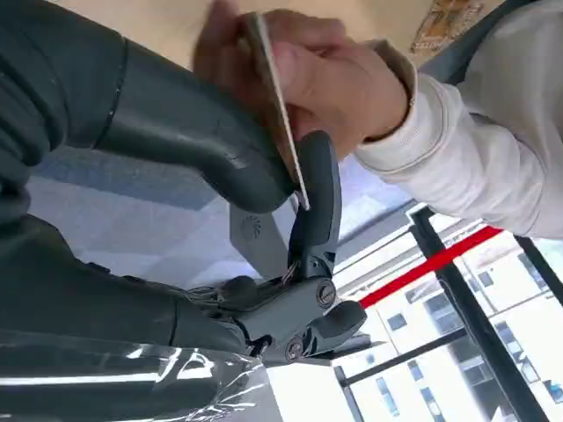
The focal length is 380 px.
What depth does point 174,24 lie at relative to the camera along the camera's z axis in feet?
1.190

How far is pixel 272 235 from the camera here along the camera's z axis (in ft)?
4.362

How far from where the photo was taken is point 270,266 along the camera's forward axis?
4.277 feet

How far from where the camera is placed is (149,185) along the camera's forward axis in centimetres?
187.0

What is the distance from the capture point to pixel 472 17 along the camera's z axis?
501mm
